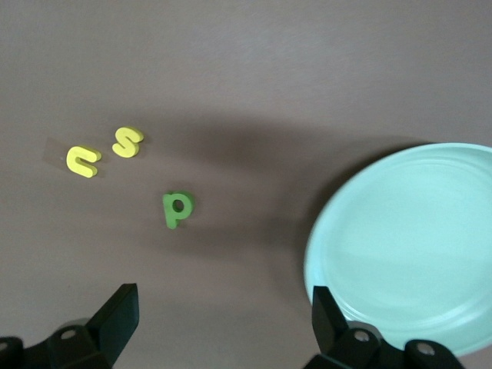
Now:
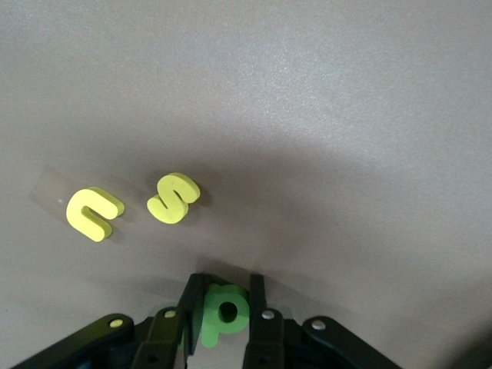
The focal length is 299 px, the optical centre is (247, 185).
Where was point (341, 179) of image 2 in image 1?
[224, 111]
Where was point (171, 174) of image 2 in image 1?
[122, 127]
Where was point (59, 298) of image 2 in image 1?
[75, 220]
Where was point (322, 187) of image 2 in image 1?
[214, 118]
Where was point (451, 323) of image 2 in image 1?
[311, 189]
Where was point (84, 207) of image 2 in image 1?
[77, 157]
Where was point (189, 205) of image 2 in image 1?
[138, 144]
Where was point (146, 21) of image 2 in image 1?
[86, 35]
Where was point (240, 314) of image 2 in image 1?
[185, 206]
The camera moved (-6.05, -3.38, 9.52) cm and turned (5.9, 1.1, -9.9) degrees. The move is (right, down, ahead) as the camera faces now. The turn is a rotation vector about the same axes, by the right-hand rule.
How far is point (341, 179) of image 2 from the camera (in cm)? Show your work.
In image 1: (224, 111)
Lens distortion: small
With the camera's turn undone = (224, 111) rotated by (-5.9, -1.1, 9.9) degrees = (229, 139)
Disparity in x = 229 - 341 = -112 px
Pixels from centre = 229 - 247 = -18 px
Depth = (focal length * move right - pixels from centre * move ahead) / disparity = (299 * (-6.05) - (-18) * 9.52) / (-112) = (-1808.95 - (-171.36)) / (-112) = -1637.59 / (-112) = 14.6 cm
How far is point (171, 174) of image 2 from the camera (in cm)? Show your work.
In image 1: (122, 127)
Lens distortion: small
With the camera's turn undone = (122, 127) rotated by (-5.9, -1.1, 9.9) degrees = (127, 137)
Disparity in x = 127 - 171 = -44 px
Pixels from centre = 127 - 247 = -120 px
Depth = (focal length * move right - pixels from centre * move ahead) / disparity = (299 * (-6.05) - (-120) * 9.52) / (-44) = (-1808.95 - (-1142.4)) / (-44) = -666.55 / (-44) = 15.1 cm
